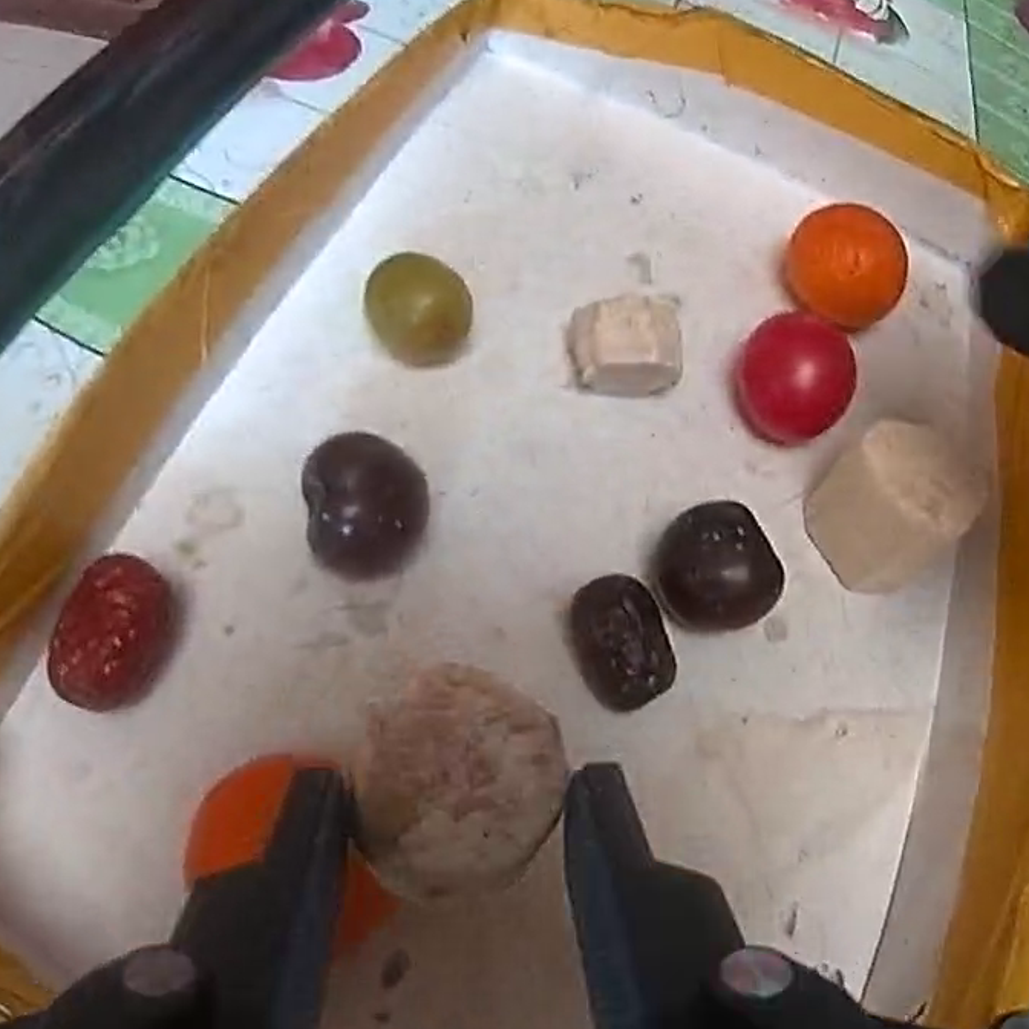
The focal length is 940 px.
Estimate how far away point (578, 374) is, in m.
0.22
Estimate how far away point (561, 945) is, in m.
0.16
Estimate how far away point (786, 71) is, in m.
0.24
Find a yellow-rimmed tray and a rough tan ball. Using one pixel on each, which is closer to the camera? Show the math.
Yellow-rimmed tray: at (1025, 570), depth ~ 18.5 cm
Rough tan ball: at (461, 800), depth ~ 11.5 cm
Comparison: 11.5 < 18.5
Closer: rough tan ball
